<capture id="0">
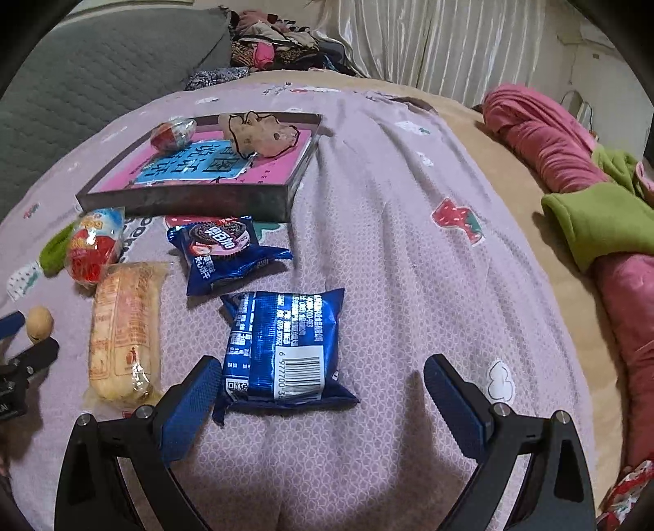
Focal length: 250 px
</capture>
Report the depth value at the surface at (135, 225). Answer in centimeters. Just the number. 20.1
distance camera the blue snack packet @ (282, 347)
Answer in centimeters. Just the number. 10.9
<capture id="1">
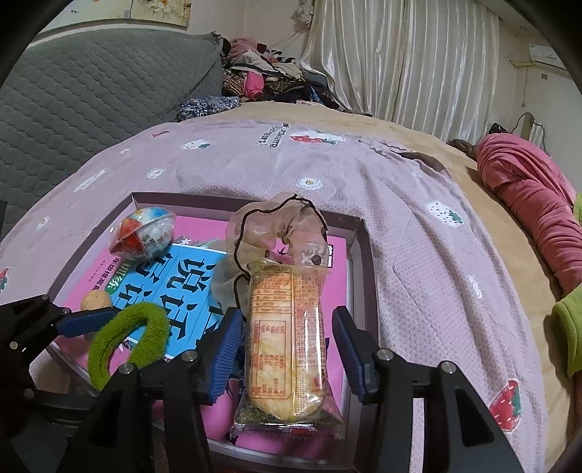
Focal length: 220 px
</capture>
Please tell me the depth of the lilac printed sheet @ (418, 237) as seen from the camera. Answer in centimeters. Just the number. 25.1
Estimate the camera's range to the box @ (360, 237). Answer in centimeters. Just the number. 21.9
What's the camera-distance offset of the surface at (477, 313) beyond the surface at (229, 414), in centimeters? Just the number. 5.0
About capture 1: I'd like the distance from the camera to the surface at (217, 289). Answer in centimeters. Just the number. 16.8
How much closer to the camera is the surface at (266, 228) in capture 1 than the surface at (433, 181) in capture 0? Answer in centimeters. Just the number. 9.0
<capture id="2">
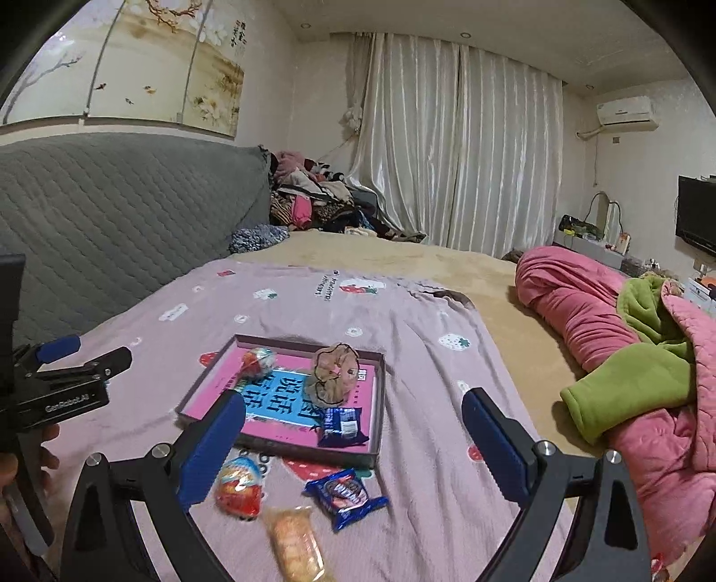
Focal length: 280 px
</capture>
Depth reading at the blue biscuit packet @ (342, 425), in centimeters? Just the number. 35.9
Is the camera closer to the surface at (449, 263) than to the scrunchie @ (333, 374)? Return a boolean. False
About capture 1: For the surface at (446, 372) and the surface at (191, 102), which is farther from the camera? surface at (191, 102)
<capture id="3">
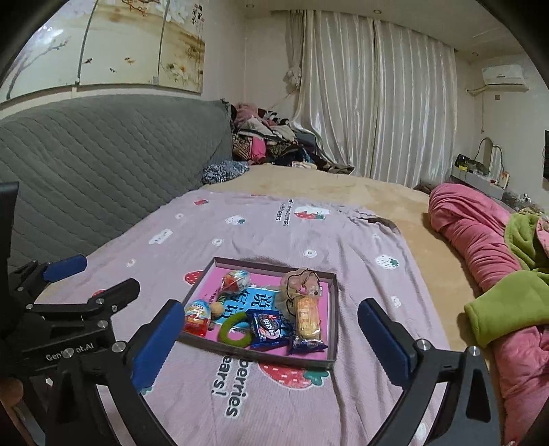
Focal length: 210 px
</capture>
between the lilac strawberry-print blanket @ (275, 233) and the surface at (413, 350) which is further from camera lilac strawberry-print blanket @ (275, 233)
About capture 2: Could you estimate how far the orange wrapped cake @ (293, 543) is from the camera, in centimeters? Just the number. 19.2
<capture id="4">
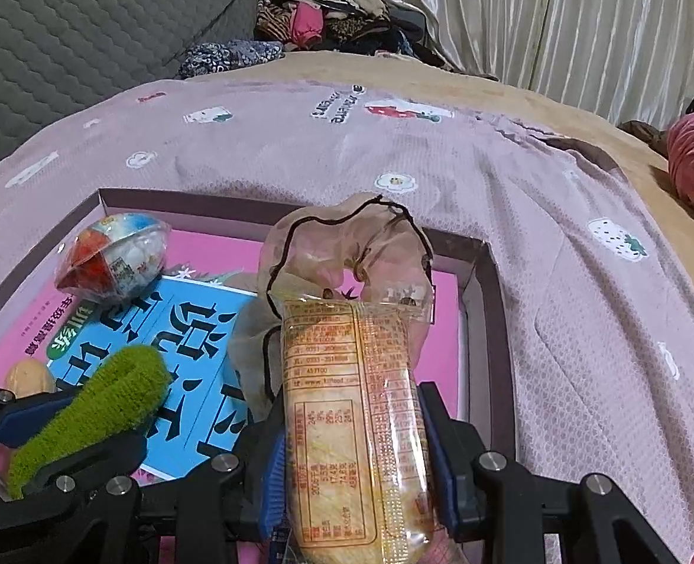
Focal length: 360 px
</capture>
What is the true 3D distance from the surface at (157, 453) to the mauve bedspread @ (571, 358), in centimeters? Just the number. 22.4
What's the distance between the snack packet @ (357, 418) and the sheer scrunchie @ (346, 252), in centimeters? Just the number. 9.0
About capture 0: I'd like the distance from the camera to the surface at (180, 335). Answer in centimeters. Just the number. 12.7
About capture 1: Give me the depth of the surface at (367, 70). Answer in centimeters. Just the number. 158.0
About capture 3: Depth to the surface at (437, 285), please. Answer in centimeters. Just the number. 46.4
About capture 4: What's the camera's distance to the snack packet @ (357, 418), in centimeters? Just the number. 9.4
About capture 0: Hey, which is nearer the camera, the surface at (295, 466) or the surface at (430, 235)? surface at (295, 466)
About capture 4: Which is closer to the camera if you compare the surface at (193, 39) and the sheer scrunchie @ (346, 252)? sheer scrunchie @ (346, 252)
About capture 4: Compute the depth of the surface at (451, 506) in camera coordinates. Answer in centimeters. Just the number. 6.4
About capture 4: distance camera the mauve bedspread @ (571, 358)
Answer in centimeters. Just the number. 17.9
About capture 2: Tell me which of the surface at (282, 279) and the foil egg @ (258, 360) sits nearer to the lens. foil egg @ (258, 360)
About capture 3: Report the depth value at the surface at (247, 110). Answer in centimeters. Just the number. 175.7
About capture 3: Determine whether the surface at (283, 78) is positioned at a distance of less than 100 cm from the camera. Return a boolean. False
